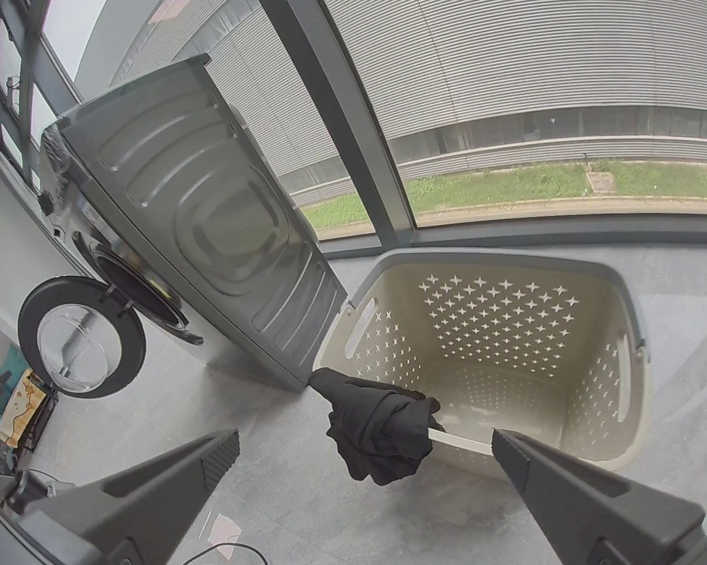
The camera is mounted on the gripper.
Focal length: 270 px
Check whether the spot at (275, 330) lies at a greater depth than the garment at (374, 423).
Yes.
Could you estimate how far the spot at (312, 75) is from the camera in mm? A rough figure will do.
Approx. 567 millimeters.
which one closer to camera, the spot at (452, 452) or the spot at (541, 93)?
The spot at (452, 452).
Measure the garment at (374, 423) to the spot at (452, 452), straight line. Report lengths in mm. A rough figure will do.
Approx. 138 millimeters.
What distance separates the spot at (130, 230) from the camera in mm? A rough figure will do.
Approx. 385 millimeters.
